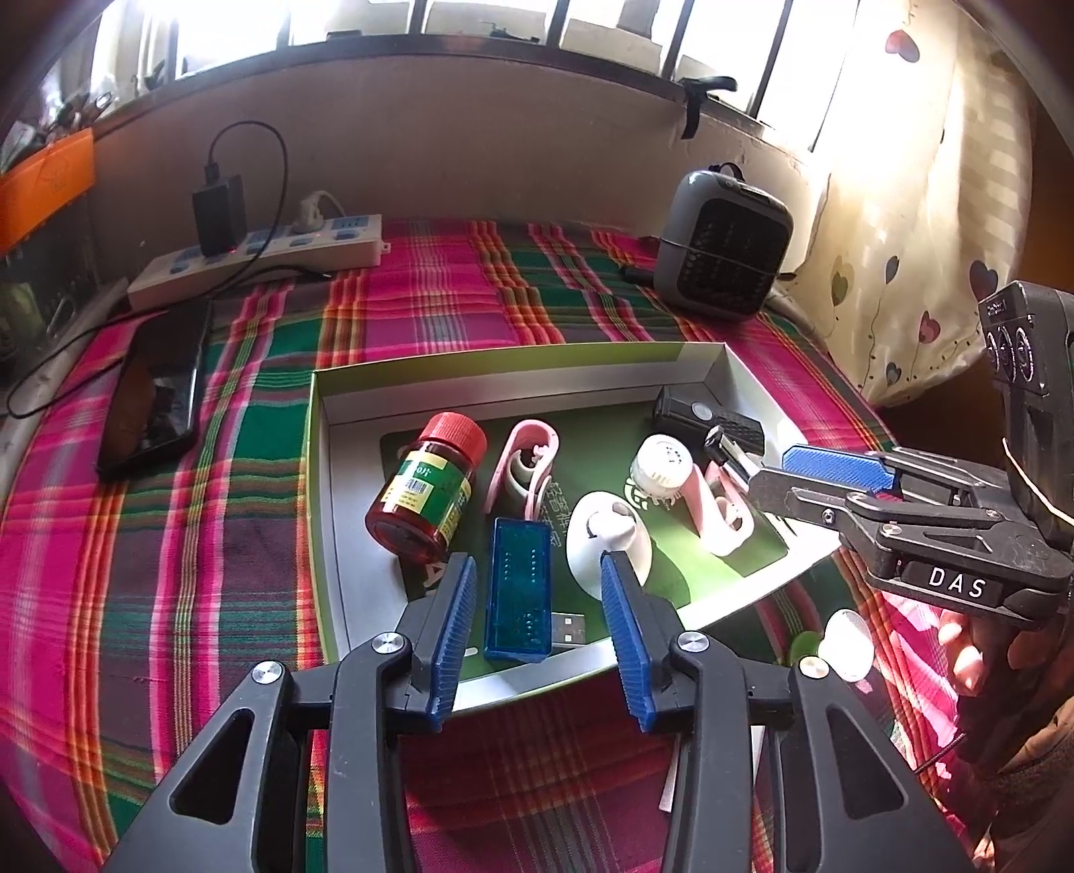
Operator: How wide is the red-capped bottle where the fingers would close on it? Round it.
Robot: 3 centimetres.
Operator: At what distance from the camera does the red-capped bottle appear? Round it.
Robot: 13 centimetres.
Operator: What is the depth value of the ribbed red cap? Round it.
Robot: 16 centimetres.
